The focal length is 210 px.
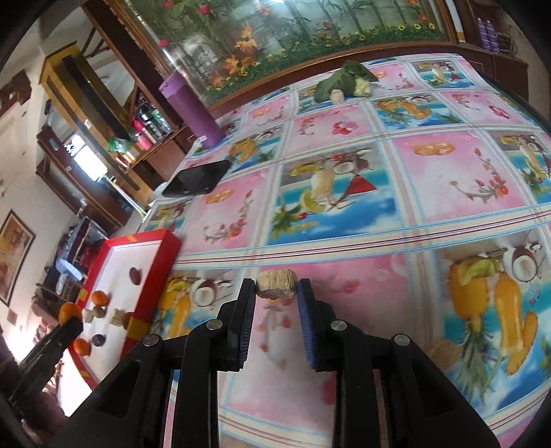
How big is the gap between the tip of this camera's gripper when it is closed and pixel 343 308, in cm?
5.0

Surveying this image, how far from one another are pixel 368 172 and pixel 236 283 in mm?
170

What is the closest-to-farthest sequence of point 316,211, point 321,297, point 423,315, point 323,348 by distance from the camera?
point 323,348
point 423,315
point 321,297
point 316,211

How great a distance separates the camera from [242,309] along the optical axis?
0.090 m

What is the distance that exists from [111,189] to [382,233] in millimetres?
4153

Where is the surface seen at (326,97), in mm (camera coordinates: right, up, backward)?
(107, 268, -357)

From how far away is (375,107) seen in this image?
0.270m

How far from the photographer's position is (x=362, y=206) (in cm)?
17.6

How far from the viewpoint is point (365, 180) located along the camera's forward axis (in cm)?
19.2

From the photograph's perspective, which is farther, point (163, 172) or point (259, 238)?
point (163, 172)

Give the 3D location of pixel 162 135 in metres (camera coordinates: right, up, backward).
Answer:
(-0.925, 0.782, -1.457)

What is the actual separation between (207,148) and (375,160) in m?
0.421

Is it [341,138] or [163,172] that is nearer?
[341,138]

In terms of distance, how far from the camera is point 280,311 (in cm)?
15.3

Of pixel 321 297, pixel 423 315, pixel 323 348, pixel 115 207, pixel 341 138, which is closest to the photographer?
pixel 323 348

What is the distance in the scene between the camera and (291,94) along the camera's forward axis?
43.7cm

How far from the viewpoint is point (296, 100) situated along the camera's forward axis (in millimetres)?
421

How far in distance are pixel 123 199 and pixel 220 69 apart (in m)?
3.231

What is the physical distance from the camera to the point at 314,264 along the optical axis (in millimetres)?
165

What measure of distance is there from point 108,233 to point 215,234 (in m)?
4.222

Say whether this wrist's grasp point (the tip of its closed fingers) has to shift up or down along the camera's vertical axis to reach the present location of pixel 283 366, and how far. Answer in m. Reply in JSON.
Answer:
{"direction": "down", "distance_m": 0.057}

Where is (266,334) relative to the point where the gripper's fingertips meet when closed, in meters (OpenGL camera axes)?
(-0.006, -0.042, -0.016)

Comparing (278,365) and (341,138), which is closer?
(278,365)

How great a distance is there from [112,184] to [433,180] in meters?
2.596

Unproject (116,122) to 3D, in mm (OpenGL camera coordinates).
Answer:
(-1597, 1087, -1492)

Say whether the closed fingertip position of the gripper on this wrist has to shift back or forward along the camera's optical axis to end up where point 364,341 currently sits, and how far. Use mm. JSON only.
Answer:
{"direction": "back", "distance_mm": 63}

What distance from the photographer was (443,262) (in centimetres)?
11.3
